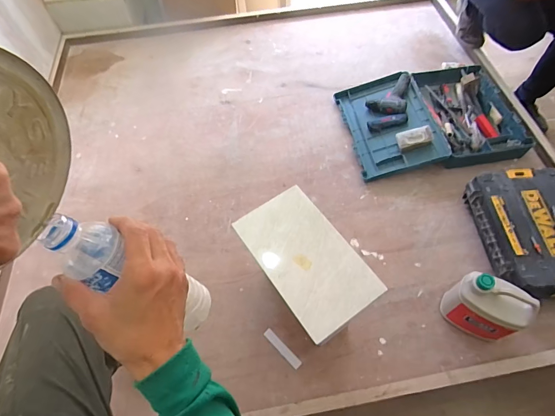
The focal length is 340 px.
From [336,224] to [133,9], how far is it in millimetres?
1746

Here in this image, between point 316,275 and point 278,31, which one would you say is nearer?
point 316,275

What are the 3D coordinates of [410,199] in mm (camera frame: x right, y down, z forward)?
(488, -32, 1234)

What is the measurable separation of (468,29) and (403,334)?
1393mm

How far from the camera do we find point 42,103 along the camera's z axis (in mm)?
271

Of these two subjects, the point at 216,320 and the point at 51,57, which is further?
the point at 51,57

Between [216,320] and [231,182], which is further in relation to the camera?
[231,182]

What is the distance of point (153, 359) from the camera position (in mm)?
292

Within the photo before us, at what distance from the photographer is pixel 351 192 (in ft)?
4.092

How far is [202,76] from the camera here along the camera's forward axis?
1624mm

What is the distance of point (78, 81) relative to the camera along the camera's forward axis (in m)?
1.645

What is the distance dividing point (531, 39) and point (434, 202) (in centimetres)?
69.5

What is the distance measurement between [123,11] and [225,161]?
1089 mm

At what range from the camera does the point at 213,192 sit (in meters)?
1.289

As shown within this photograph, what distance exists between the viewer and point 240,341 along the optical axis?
3.327ft

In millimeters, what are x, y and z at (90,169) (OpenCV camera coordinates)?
(-725, -149, 1365)

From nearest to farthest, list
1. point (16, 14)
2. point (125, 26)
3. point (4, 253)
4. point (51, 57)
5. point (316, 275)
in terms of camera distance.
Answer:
point (4, 253) → point (316, 275) → point (16, 14) → point (51, 57) → point (125, 26)

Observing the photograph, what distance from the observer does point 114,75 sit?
65.96 inches

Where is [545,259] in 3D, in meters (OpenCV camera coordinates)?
(0.752, 0.143, 0.930)

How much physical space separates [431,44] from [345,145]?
80.2cm

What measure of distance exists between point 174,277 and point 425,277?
36.93 inches

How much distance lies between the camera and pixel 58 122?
0.947 feet

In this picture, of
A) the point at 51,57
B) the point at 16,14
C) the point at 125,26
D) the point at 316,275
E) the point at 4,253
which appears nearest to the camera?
the point at 4,253
